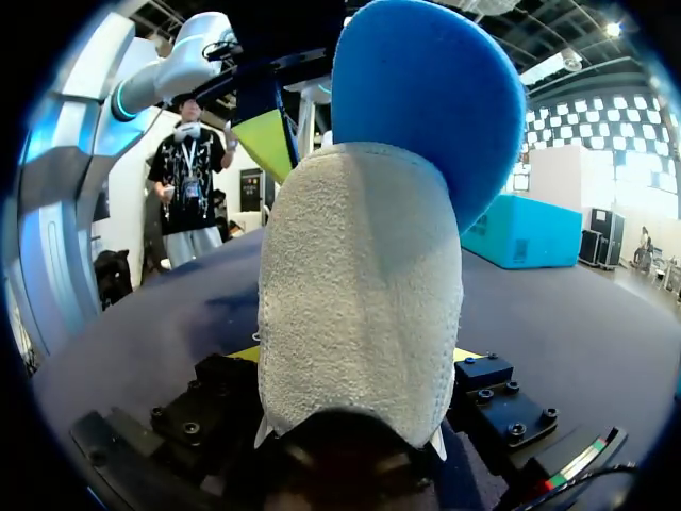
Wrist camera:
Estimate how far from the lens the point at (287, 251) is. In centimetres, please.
Somewhere near 6.1 cm.
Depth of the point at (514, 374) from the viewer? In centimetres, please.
It's 12.1 cm away.
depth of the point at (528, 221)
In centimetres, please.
Around 33.1 cm.
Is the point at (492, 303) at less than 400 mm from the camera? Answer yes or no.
yes
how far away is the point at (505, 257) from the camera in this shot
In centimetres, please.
Its depth is about 35.5 cm.
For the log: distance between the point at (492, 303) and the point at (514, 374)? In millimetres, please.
They're about 127 mm apart.
